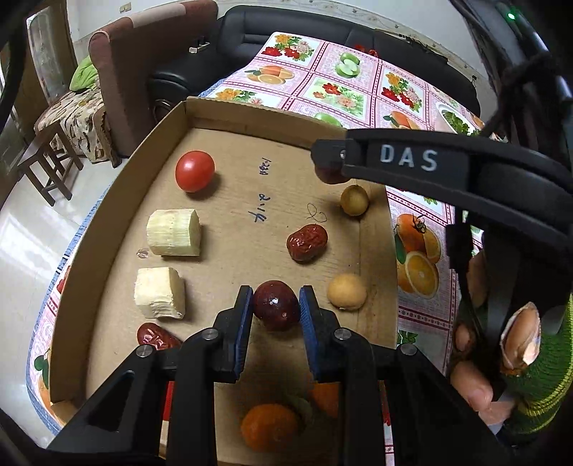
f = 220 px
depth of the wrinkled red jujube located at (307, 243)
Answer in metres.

0.151

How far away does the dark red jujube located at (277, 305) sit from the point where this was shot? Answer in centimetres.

11.1

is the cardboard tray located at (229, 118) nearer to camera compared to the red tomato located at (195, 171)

No

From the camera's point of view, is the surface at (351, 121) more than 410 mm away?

No

